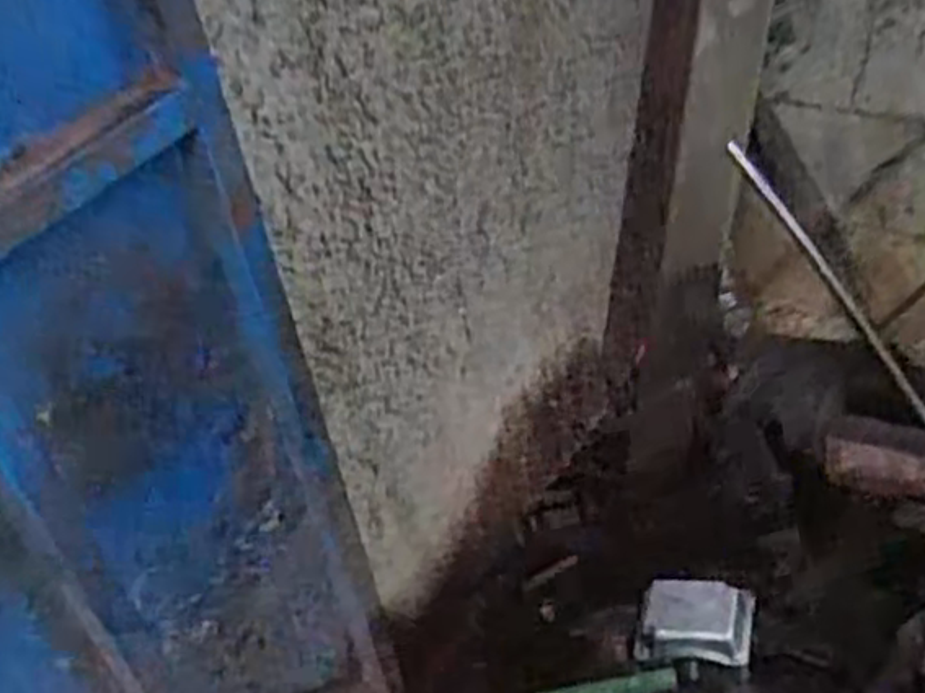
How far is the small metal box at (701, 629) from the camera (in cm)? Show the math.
Edges: (637, 625), (754, 625)
Actual size ≈ 9.1 cm
Size in pixels = 754 - 637 = 117 px
Focal length ≈ 1080 px
Depth = focal length × actual size / size in pixels = 1080 × 9.1 / 117 = 84.0 cm
